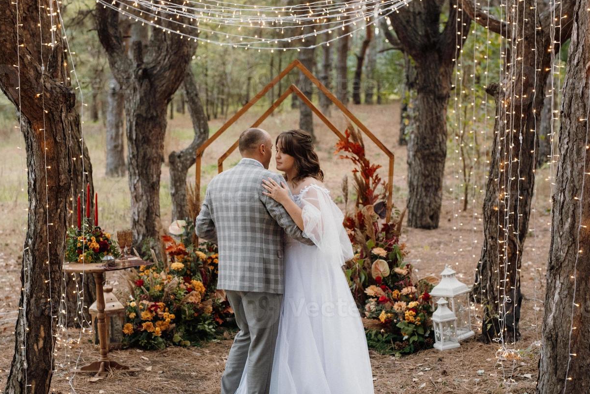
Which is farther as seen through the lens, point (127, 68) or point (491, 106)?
point (491, 106)

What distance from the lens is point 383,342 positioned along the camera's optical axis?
19.2ft

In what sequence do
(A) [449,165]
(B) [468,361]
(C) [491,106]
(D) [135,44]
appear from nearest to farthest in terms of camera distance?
(B) [468,361], (D) [135,44], (C) [491,106], (A) [449,165]

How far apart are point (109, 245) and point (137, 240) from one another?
317 cm

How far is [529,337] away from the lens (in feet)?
18.9

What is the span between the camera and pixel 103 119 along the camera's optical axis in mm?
22042

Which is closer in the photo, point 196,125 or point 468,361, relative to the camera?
point 468,361

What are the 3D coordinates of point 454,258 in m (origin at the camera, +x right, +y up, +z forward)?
(2.18, -0.83, 9.02)

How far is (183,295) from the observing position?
6.07 meters

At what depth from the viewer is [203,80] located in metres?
24.4

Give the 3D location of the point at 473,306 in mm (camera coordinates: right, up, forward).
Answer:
(1685, -1034, 6246)

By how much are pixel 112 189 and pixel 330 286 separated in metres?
10.4

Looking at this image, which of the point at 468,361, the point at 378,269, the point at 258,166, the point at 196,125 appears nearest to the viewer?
the point at 258,166

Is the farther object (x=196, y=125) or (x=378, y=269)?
(x=196, y=125)

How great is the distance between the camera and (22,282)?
159 inches

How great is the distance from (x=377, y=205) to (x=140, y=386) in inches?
115

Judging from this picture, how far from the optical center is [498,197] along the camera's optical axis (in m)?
5.58

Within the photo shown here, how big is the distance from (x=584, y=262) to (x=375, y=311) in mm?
2968

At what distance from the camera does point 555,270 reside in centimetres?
332

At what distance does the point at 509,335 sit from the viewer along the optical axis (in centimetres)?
558

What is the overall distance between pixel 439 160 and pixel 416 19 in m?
2.21

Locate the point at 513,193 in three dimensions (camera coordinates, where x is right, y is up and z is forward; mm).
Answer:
(1888, 33, 5739)

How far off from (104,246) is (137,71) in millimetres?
3240
